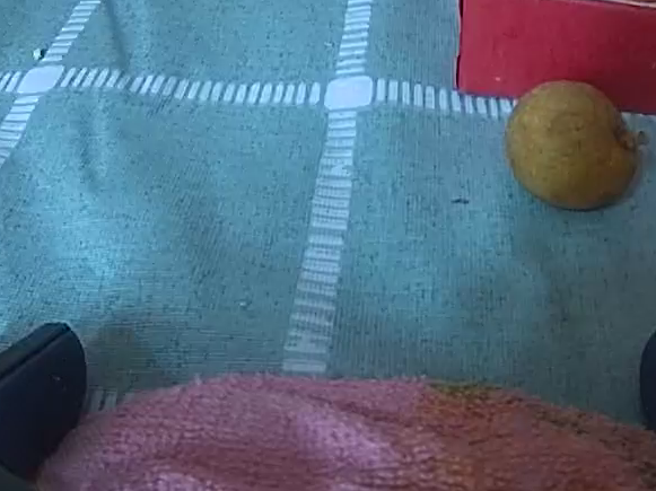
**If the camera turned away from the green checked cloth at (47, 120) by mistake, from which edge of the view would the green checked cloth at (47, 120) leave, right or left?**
left

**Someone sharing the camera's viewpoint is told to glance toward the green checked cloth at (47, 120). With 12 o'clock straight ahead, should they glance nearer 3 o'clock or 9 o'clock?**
9 o'clock

